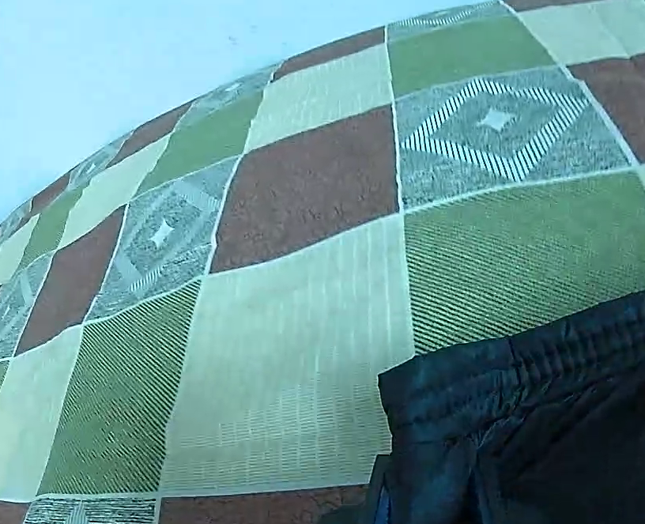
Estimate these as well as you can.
Distance between the spot at pixel column 406, row 140 and the spot at pixel column 439, row 133 please
Answer in cm.
1.7
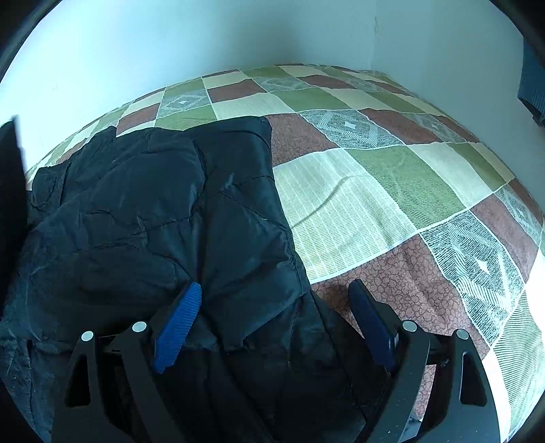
Distance between the spot at pixel column 361, row 76 and the spot at pixel column 387, row 164 please
Answer in cm.
48.2
